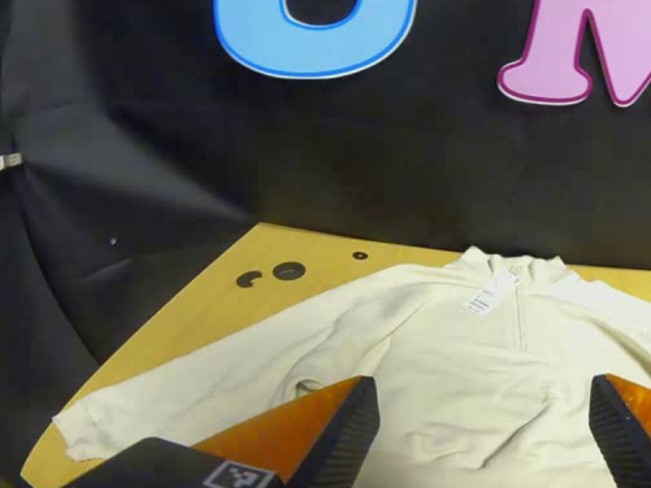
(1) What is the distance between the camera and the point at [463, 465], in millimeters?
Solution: 333 millimeters
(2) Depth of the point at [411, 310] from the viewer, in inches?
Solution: 22.1 inches
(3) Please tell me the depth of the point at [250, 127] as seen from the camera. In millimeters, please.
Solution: 638 millimeters
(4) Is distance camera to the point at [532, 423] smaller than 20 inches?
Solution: yes
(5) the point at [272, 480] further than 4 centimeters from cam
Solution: yes
